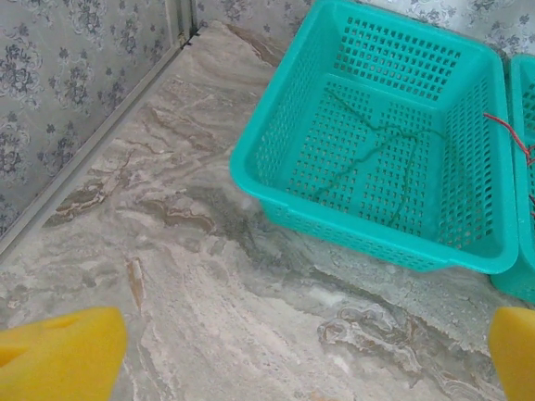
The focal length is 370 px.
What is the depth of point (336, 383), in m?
0.327
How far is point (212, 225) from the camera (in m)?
0.394
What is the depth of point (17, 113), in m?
0.366
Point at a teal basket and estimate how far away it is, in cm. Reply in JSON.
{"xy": [369, 153], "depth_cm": 48.6}
